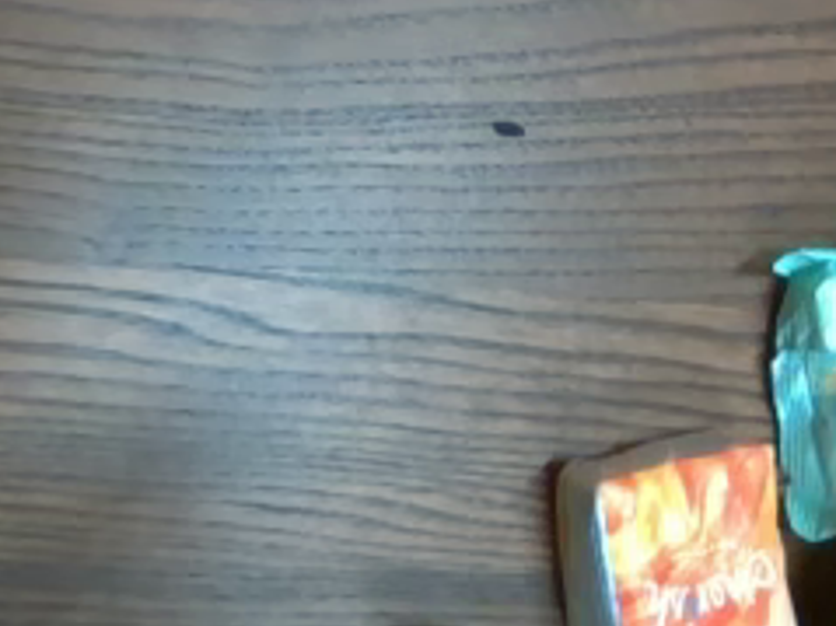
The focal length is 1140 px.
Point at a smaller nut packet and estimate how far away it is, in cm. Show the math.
Location: (669, 540)
Edges: (568, 619), (785, 585)
Apparent size = sqrt((785 - 568)^2 + (619 - 585)^2) = 220 px
Actual size: about 5.5 cm
Depth = focal length * actual size / apparent size = 1140 * 5.5 / 220 = 28.5 cm
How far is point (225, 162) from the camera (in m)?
0.28
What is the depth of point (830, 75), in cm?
31.7
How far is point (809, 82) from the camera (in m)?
0.32
